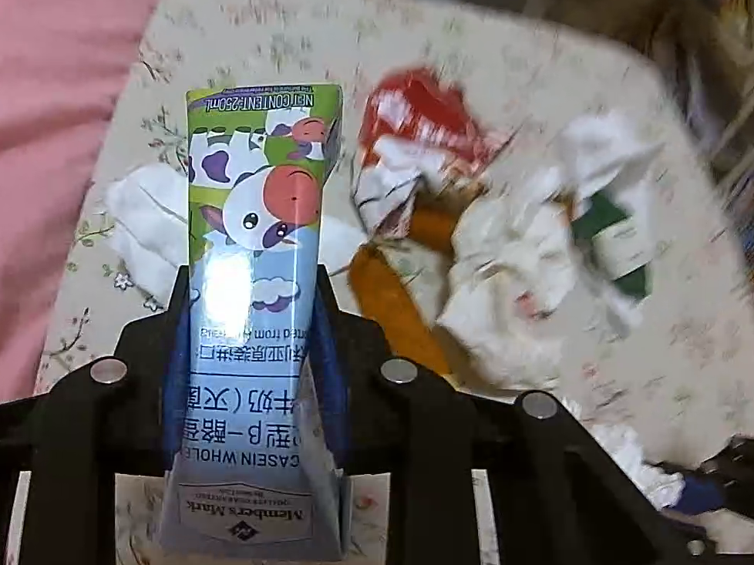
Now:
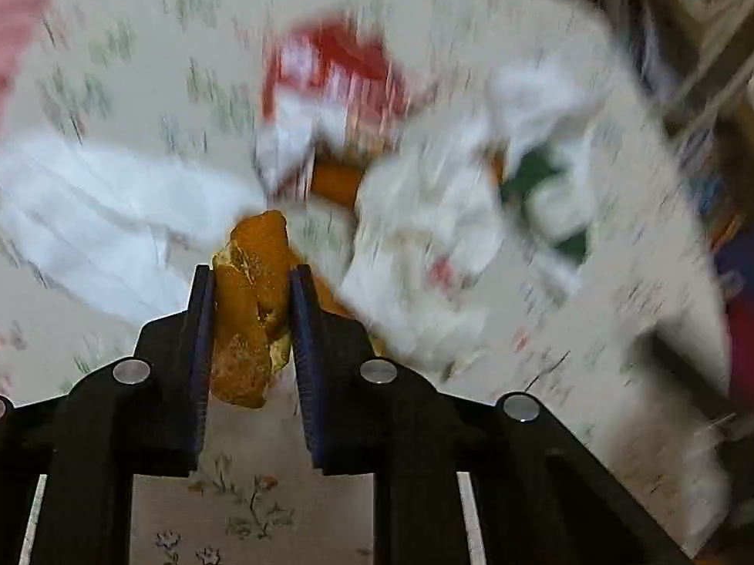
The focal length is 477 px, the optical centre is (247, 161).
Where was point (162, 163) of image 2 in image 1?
hidden
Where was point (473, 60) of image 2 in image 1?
[542, 110]
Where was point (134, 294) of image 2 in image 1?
hidden
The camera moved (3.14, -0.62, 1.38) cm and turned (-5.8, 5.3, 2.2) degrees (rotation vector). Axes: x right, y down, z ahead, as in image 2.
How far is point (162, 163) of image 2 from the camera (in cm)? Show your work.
Same point in image 1: hidden, so can't triangulate
Estimated depth ~ 24.3 cm
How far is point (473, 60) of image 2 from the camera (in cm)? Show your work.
Same point in image 1: (542, 110)
Lens distortion: too large to triangulate
Estimated depth ~ 32.5 cm
